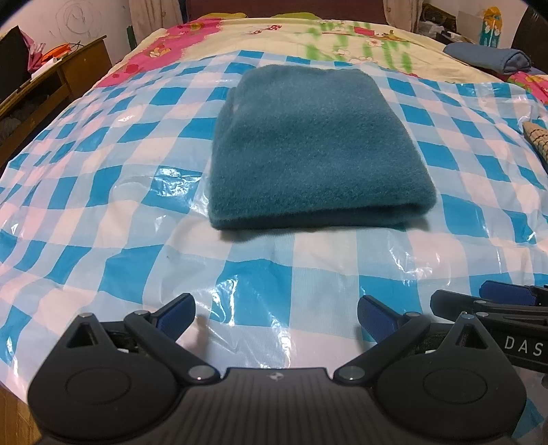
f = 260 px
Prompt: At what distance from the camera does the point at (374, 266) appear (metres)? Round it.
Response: Depth: 0.20 metres.

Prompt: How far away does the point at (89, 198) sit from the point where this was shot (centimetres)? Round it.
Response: Estimated at 26 centimetres.

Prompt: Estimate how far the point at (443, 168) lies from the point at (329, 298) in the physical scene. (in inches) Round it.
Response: Looks like 9 inches.

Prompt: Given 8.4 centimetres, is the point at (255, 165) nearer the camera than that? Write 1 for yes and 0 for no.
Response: 0

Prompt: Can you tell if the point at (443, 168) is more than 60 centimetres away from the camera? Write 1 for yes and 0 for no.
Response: 0

